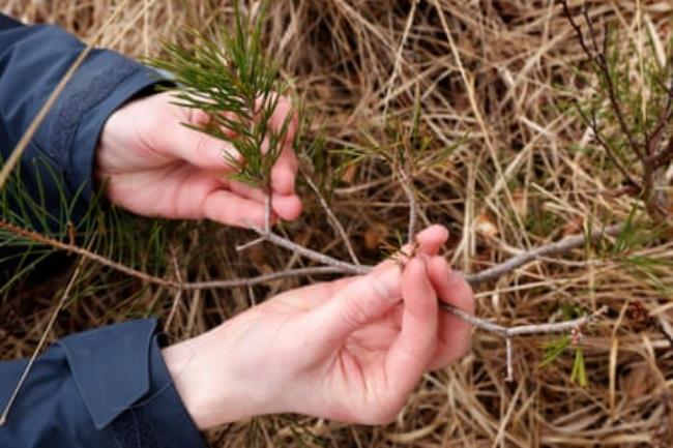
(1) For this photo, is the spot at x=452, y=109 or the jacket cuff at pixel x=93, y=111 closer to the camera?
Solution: The jacket cuff at pixel x=93, y=111
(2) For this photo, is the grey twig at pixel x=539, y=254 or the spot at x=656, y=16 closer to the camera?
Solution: The grey twig at pixel x=539, y=254
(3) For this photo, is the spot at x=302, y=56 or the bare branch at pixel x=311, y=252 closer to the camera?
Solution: The bare branch at pixel x=311, y=252
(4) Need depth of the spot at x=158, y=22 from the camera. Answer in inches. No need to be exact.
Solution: Approximately 39 in
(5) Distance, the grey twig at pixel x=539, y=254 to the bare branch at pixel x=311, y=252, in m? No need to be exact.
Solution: Approximately 0.14 m
